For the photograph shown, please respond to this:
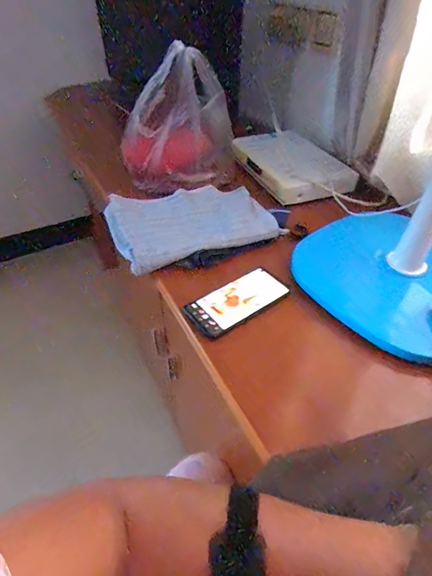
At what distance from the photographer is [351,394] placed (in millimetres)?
510

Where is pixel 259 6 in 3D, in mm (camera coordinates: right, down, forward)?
(75, -486, 632)

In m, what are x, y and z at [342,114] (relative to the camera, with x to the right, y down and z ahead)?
(0.267, -0.366, 0.774)

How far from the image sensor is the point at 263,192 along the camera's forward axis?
34.63 inches

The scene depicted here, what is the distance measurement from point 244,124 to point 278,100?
85mm

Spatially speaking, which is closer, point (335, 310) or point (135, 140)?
point (335, 310)

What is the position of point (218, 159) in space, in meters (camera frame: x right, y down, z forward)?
(0.005, -0.283, 0.808)

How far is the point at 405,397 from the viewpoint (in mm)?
482

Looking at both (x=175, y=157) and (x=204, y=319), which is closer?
(x=204, y=319)

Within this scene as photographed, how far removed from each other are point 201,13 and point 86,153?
0.286 metres

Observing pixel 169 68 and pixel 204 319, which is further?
pixel 169 68

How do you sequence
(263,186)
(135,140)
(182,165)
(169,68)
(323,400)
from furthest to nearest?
(263,186) > (182,165) > (135,140) > (169,68) > (323,400)

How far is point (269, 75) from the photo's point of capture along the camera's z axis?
0.726 metres

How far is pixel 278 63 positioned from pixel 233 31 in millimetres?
126

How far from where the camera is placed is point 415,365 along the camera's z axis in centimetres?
49.0

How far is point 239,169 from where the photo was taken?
2.749ft

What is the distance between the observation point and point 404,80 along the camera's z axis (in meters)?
0.576

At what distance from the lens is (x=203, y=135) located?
753 millimetres

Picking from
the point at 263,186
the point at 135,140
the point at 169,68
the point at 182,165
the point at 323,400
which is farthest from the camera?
the point at 263,186

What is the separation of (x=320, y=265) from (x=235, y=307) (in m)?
0.163

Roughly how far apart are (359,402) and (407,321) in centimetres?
13.5

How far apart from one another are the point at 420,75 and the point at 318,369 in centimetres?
47.3

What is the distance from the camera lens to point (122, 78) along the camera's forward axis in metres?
0.585
